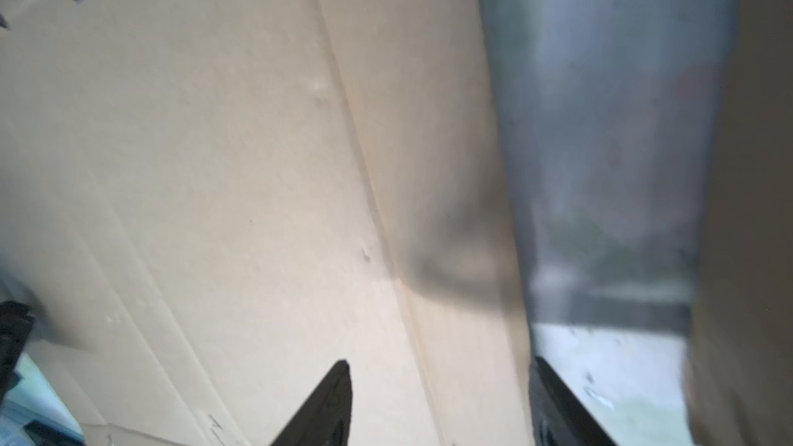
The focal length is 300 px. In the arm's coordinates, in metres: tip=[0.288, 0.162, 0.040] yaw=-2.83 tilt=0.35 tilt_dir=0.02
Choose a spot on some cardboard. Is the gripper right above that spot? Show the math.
Cardboard: pixel (208, 177)
Where the gripper would land: (454, 317)
Gap right in the picture: about -0.105 m
Gap up in the picture: about 0.044 m
Picture right, in the arm's axes = (cos(yaw), sin(yaw)) = (cos(-2.83), sin(-2.83)) = (-0.952, -0.307)
Picture up, in the arm's axes = (-sin(yaw), cos(yaw)) = (0.307, -0.952)
Move = gap right * picture right + gap up * picture up = -0.105 * (-0.952, -0.307) + 0.044 * (0.307, -0.952) = (0.113, -0.010) m
Goal = tip + move = (0.288, 0.162) + (0.113, -0.010) = (0.401, 0.152) m
Length of the move = sqrt(0.113^2 + (-0.010)^2) = 0.113 m
Lined up (within 0.02 m)? 0.113 >= 0.02, so no
